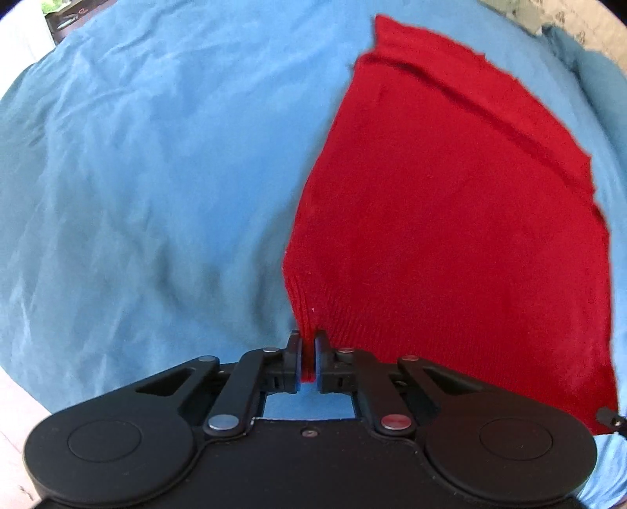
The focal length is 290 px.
The surface at column 358, row 29 and the surface at column 447, row 157 differ in depth, and the closer of them is the surface at column 447, row 157.
Checking the surface at column 323, row 358 against the surface at column 198, row 476, the one with less depth is the surface at column 198, row 476.
Along the camera's viewing axis, the surface at column 147, row 281 is one hundred seventy millimetres out.
The distance separating the surface at column 147, row 281 and the surface at column 371, row 210 is roughly one hundred sixty-six millimetres.
The depth at the surface at column 371, row 210 is two hundred ten millimetres.
